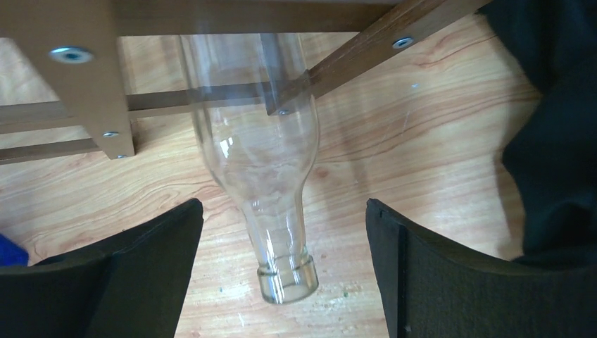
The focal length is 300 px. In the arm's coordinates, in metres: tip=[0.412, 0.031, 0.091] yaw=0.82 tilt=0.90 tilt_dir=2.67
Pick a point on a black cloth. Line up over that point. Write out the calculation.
Black cloth: pixel (545, 28)
Spot straight below the gripper: (283, 207)
Offset right in the picture ≈ 0.120 m
Offset up in the picture ≈ 0.086 m
Picture right, in the arm's axes = (cos(yaw), sin(yaw)) = (cos(0.82), sin(0.82)) = (0.682, 0.731)
Picture up, in the arm's axes = (-sin(yaw), cos(yaw)) = (-0.731, 0.682)
Move = offset right * picture right + offset up * picture up = 0.120 * (0.682, 0.731) + 0.086 * (-0.731, 0.682) = (0.019, 0.146) m
Goal = tip + move = (0.412, 0.031) + (0.019, 0.146) = (0.431, 0.177) m
Length of the move = sqrt(0.019^2 + 0.146^2) = 0.147 m
Lined up already (within 0.02 m)? 0.147 >= 0.02, so no
